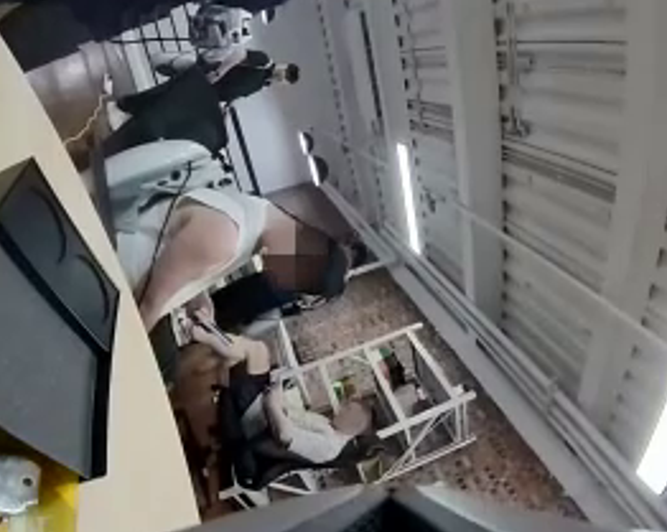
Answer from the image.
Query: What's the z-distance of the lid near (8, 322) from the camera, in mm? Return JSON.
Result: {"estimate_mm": 253}
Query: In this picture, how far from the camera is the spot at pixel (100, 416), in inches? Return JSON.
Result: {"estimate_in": 12.3}
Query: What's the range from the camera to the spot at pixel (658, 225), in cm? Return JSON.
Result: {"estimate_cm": 155.7}
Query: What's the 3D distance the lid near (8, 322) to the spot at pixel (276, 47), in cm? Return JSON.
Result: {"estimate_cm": 546.5}
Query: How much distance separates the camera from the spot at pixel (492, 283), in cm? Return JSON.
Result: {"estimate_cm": 335.5}
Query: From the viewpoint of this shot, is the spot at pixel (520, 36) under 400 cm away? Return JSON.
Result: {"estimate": true}
